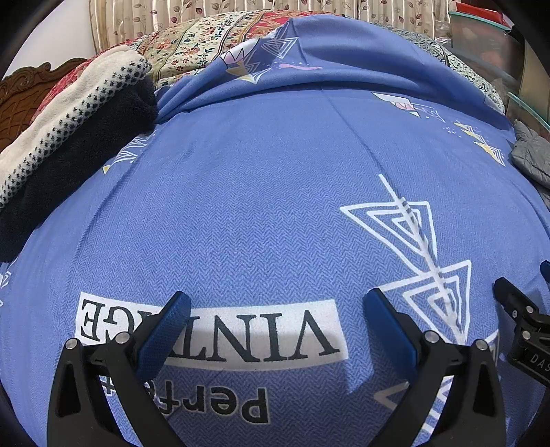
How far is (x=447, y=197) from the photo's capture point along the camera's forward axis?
144 millimetres

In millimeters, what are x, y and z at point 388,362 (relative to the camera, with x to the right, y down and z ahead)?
(58, 67, 83)

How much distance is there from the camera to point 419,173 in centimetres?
16.2

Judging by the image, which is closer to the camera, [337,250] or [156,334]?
[156,334]

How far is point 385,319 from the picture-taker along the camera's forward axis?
0.082 metres

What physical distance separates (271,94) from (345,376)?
36.6 cm

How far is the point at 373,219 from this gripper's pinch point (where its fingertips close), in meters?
0.082

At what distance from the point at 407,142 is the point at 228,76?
1.100 feet

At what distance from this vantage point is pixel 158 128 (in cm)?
28.1

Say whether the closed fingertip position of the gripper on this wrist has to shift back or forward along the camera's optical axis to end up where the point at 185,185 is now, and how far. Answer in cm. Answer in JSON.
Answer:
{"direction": "forward", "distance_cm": 4.0}

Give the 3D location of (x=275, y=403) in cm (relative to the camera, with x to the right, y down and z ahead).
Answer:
(0.0, 8.2, 7.7)

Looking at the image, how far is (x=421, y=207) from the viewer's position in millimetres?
140

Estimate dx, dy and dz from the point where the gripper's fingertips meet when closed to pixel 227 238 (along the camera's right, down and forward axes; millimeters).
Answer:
(-31, -31, 5)

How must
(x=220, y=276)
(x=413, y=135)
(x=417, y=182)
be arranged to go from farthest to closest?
(x=413, y=135), (x=417, y=182), (x=220, y=276)

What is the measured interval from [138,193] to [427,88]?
1.937 ft

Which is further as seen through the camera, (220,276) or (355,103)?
(355,103)

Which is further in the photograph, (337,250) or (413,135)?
(413,135)

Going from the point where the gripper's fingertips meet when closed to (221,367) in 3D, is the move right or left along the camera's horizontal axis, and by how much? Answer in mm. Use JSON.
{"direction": "left", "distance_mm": 27}

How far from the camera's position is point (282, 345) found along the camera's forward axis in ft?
0.313

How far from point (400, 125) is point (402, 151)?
66mm

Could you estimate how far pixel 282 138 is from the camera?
0.203 m

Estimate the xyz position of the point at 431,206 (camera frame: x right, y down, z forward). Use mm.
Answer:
(128, -21, 139)

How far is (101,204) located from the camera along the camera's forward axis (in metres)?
0.160

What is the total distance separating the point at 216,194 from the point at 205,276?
0.229 ft

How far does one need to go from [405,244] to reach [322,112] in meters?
0.200

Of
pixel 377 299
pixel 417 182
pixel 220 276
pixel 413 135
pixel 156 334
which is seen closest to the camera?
pixel 156 334

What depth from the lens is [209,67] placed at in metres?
0.290
